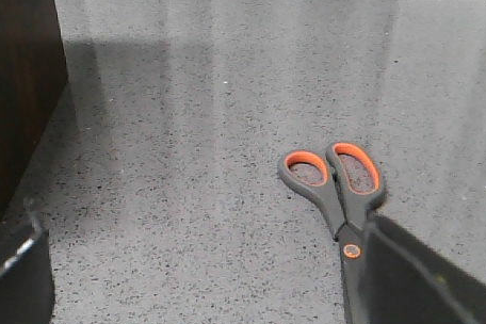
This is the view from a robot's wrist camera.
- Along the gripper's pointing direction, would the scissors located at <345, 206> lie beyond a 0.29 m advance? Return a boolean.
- False
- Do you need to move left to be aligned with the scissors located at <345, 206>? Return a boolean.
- False
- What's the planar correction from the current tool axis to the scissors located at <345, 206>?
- 0.102 m to the right, then 0.122 m down
